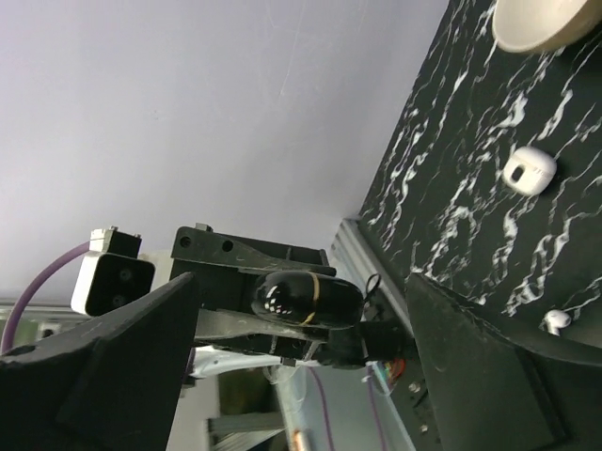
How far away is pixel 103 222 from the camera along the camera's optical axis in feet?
2.289

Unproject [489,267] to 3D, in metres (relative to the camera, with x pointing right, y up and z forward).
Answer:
(0.228, -0.047, 0.453)

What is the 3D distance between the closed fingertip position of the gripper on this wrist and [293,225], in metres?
0.658

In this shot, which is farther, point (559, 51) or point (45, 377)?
point (559, 51)

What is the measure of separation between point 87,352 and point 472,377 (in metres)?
0.087

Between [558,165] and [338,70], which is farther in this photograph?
[338,70]

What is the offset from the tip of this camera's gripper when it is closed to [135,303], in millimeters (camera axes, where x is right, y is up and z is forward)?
(-47, -2, -44)

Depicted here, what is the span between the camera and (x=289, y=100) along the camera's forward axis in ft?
2.137

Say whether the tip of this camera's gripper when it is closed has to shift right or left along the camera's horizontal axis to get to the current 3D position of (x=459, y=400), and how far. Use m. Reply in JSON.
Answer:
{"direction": "right", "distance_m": 0.043}

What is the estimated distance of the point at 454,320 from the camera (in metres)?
0.098

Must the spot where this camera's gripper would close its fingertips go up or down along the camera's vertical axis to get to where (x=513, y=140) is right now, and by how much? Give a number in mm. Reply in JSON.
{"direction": "up", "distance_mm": 127}

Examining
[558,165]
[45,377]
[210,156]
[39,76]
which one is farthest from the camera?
[210,156]

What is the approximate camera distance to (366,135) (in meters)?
0.721

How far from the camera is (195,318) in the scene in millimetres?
143

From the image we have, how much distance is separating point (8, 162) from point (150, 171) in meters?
0.215

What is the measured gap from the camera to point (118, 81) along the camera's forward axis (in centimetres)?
57.0

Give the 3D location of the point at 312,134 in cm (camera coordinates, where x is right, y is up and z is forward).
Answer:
(1.5, 17.9, 69.7)

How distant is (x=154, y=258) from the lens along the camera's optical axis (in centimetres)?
26.2

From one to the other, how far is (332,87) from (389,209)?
24.0 cm

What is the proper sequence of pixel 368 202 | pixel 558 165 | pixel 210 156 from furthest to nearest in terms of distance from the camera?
pixel 368 202 → pixel 210 156 → pixel 558 165

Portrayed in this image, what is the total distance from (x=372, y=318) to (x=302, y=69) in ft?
1.488

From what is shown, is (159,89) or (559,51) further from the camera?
(159,89)

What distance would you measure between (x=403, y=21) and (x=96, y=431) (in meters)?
0.704

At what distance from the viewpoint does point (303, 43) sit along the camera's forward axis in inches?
23.79

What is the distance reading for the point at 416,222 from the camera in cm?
59.5

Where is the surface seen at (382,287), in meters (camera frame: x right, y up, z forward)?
(0.137, -0.102, 0.650)

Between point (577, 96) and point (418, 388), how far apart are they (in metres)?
0.421
